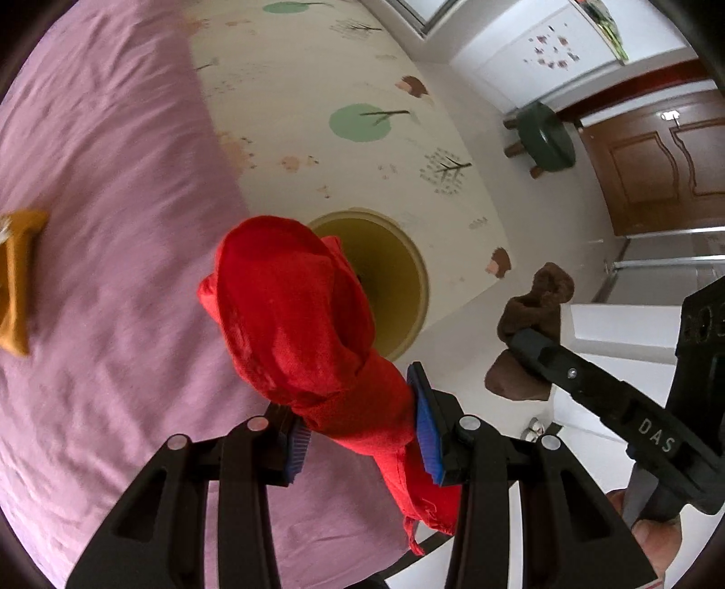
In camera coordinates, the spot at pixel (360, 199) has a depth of 0.751 meters.
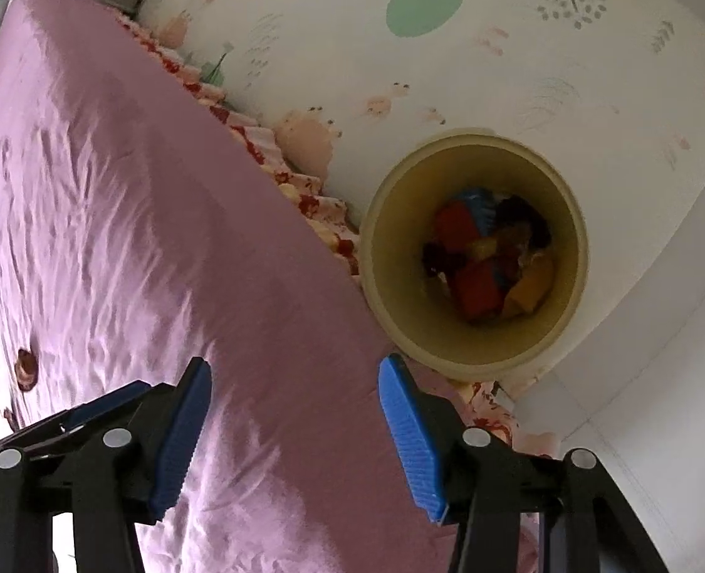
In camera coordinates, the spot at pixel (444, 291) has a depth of 0.668 meters.
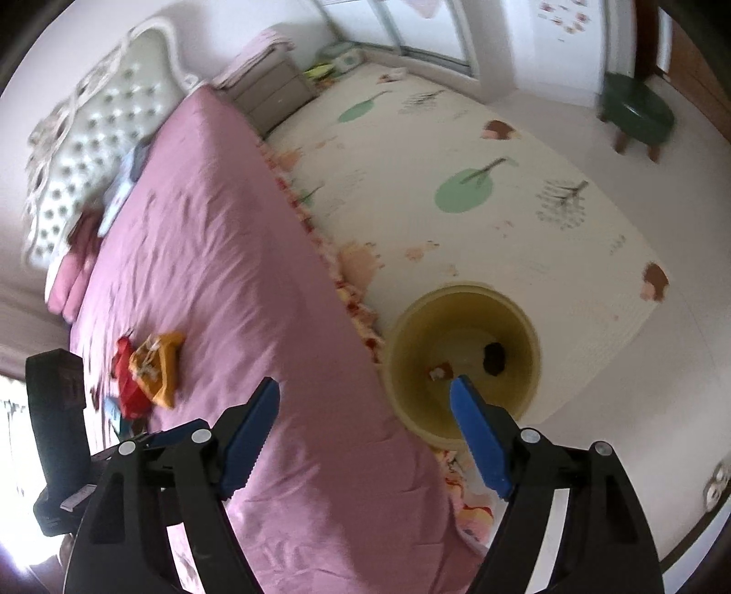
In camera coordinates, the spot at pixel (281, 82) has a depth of 1.142 meters.
